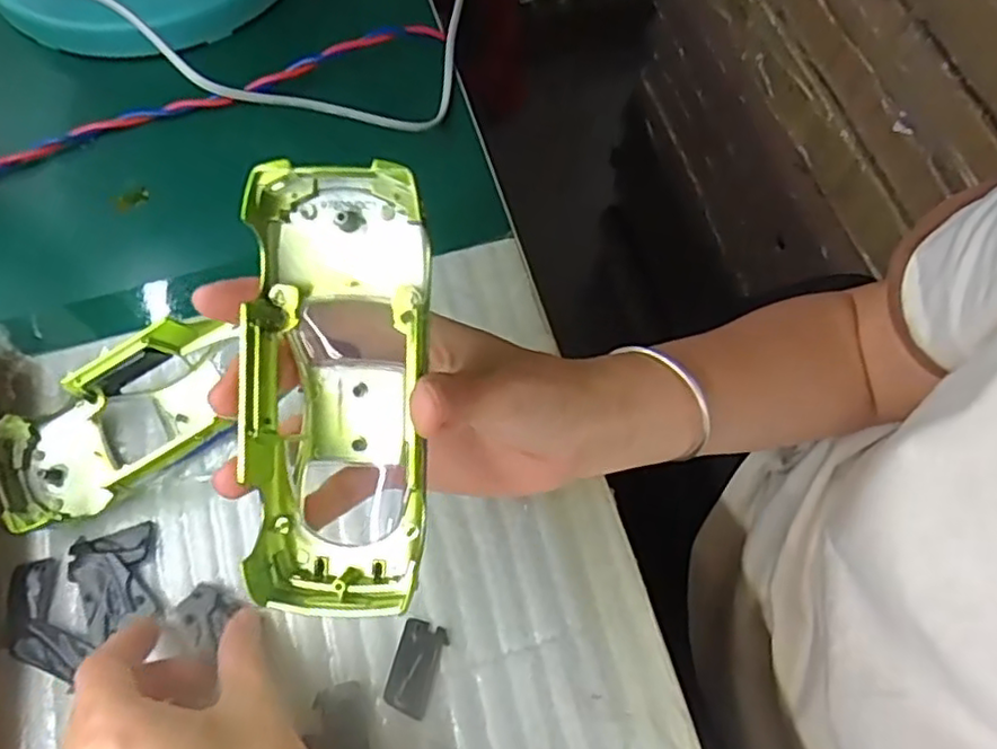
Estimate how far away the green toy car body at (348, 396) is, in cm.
22.5
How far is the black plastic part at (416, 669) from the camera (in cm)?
28.1
